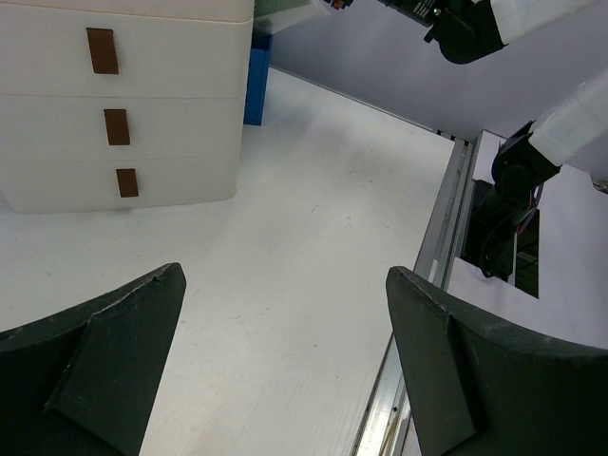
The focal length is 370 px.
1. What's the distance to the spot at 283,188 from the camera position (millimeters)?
I'd say 547mm.
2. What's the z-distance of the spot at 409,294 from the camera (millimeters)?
Depth: 120mm.
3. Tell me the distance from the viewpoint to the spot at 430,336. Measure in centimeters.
Its depth is about 10.1cm.
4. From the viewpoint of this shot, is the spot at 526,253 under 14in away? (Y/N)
N
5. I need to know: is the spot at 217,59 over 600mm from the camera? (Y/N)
N
